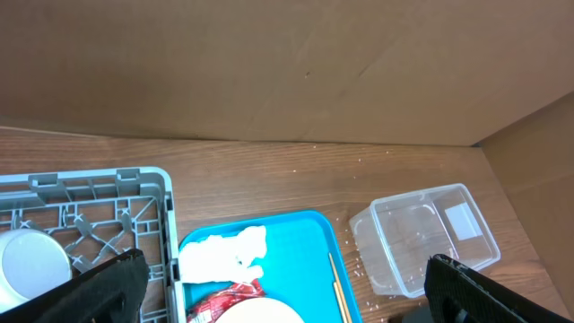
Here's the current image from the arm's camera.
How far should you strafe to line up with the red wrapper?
10.3 cm to the left

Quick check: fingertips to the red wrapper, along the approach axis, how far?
About 24.2 cm

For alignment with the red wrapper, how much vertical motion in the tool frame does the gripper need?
32.2 cm down

